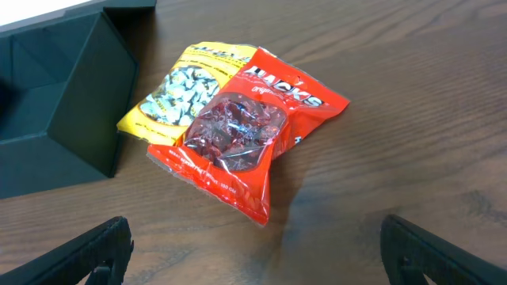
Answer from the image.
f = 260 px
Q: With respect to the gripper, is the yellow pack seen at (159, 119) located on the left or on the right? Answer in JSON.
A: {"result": "left"}
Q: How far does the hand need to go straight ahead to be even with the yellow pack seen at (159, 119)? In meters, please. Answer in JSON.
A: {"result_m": 0.169}
